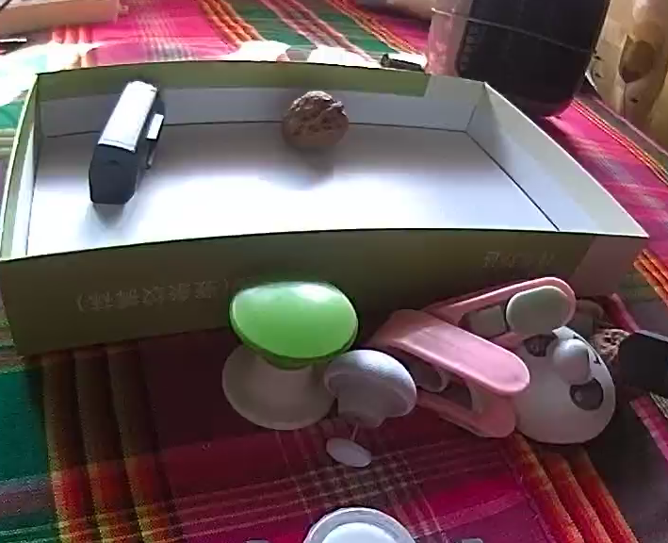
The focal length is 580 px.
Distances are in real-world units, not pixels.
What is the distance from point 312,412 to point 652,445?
12.4 cm

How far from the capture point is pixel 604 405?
0.167 meters

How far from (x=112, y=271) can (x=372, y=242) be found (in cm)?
7.5

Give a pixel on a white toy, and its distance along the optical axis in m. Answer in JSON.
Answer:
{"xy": [564, 395], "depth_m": 0.165}

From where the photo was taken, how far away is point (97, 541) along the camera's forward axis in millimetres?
118

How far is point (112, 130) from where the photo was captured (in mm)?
208

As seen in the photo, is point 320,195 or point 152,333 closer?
point 152,333

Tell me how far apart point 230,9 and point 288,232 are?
39.6 cm

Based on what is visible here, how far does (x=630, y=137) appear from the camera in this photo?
1.502 ft

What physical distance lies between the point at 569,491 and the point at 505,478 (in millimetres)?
22

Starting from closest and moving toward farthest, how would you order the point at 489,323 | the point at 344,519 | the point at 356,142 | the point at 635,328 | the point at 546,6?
the point at 344,519 < the point at 489,323 < the point at 635,328 < the point at 356,142 < the point at 546,6

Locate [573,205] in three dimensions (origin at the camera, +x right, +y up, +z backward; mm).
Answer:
(113, 36, -262)

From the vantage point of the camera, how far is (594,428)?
16.5 cm

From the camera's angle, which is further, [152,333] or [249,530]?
[152,333]

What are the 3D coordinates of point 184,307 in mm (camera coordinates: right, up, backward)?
(-44, -10, -166)

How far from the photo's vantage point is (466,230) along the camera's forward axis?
184mm

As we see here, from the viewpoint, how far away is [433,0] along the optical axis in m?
0.544

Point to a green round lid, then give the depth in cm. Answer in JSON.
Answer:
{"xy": [293, 320], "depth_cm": 14.5}

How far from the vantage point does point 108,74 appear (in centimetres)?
24.5
